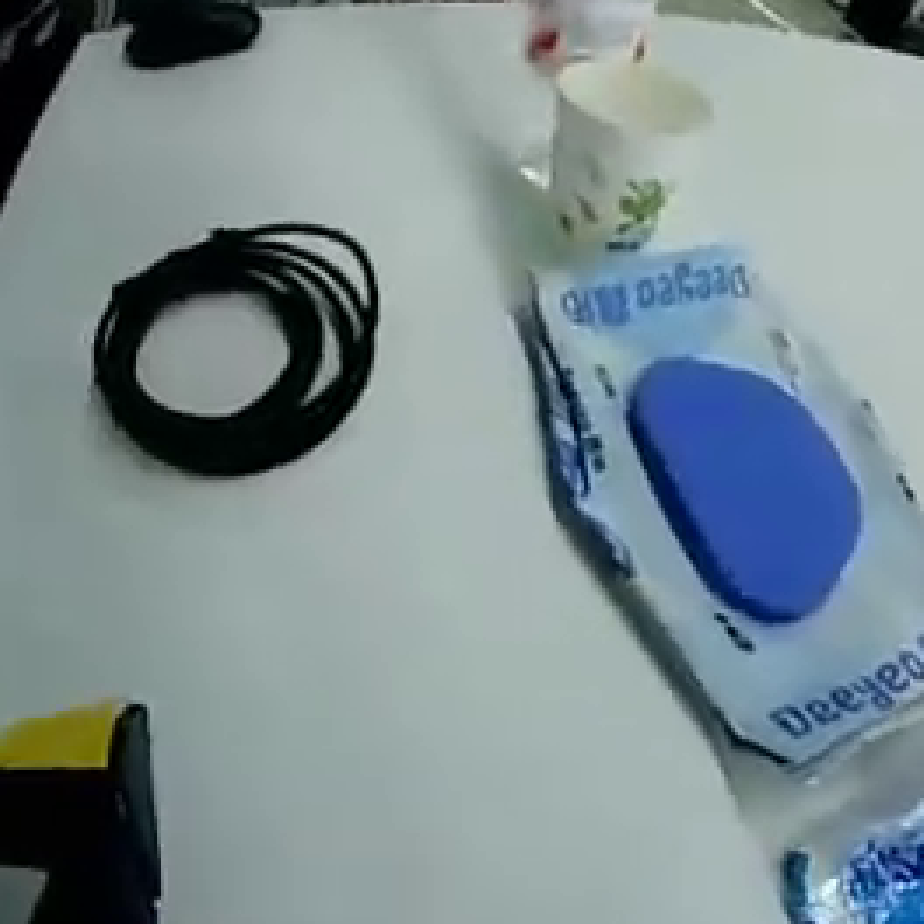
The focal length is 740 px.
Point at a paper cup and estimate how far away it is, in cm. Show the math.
Position in the image: (635, 120)
Edges: (553, 149), (692, 159)
Apparent size = sqrt((692 - 553)^2 + (159 - 149)^2) = 139 px
Actual size: about 6.0 cm
Distance = focal length * actual size / apparent size = 740 * 6.0 / 139 = 31.9 cm
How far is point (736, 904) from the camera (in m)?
0.171
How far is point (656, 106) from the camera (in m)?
0.315
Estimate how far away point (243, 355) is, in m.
0.268
